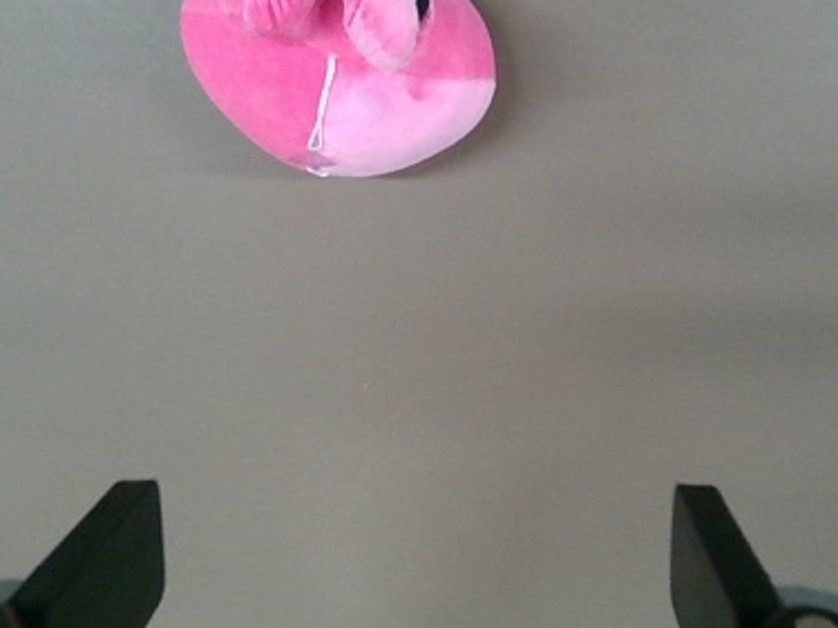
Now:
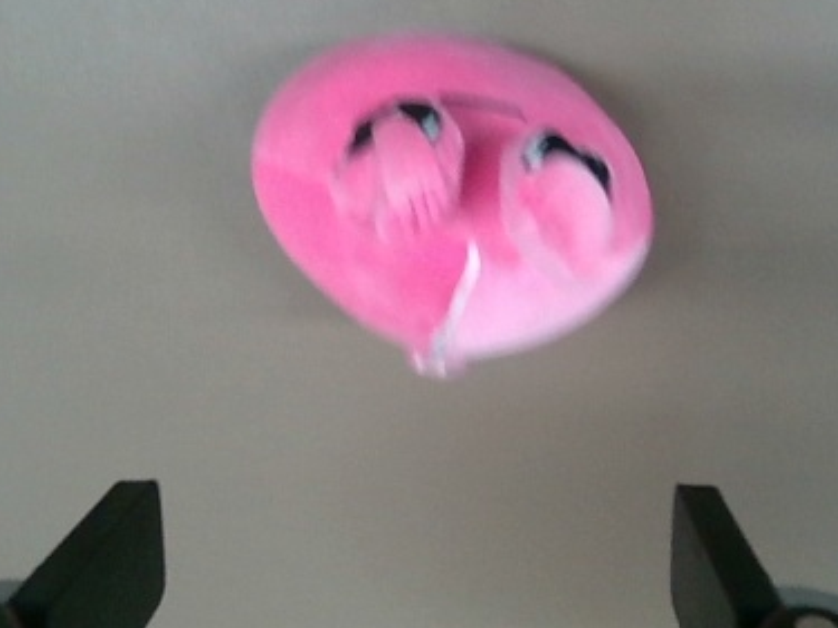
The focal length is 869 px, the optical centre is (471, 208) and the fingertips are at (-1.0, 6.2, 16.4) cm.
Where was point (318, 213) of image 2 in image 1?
[223, 46]
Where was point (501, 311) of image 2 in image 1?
[355, 110]
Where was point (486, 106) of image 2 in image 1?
out of view
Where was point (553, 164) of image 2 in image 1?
out of view
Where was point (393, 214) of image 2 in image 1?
[253, 2]
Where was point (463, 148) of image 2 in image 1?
out of view
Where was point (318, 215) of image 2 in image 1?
[223, 48]
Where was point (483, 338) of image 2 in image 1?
[346, 137]
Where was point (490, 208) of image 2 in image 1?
[338, 21]
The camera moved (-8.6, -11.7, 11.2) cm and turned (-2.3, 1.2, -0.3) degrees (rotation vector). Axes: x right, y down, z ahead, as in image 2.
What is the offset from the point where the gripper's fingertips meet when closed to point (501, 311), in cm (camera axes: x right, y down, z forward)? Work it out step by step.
In image 1: (355, 110)
Lens distortion: small
Without the rotation = (355, 110) rotated by (2.3, -1.2, 0.3) degrees = (336, 73)
Disparity in y = 73 - 311 = -238 px
Pixels from centre = 73 - 208 = -135 px
Depth = (focal length × move down - pixels from centre × move ahead) / disparity = (869 × (-11.7) - (-135) × 11.2) / (-238) = (-10167.3 - (-1512)) / (-238) = -8655.3 / (-238) = 36.4 cm
Right of the camera = (x - centre x) × depth / focal length = (501 - 471) × 36.4 / 869 = 1.3 cm
Down from the camera = (y - centre y) × depth / focal length = (311 - 208) × 36.4 / 869 = 4.3 cm
From the fingertips = (right, down, depth) - fingertips = (1.3, 4.3, 36.4) - (-1.0, 6.2, 16.4) = (2.3, -1.9, 20.0) cm
Between the fingers? no
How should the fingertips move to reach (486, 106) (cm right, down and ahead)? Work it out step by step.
In image 1: out of view, so can't triangulate
Estimated depth ≈ 34.5 cm
Right of the camera = (x - centre x) × depth / focal length = (486 - 471) × 34.5 / 869 = 0.6 cm
Down from the camera = (y - centre y) × depth / focal length = (106 - 208) × 34.5 / 869 = -4.0 cm
From the fingertips = (right, down, depth) - fingertips = (0.6, -4.0, 34.5) - (-1.0, 6.2, 16.4) = (1.6, -10.2, 18.1) cm
Between the fingers? no
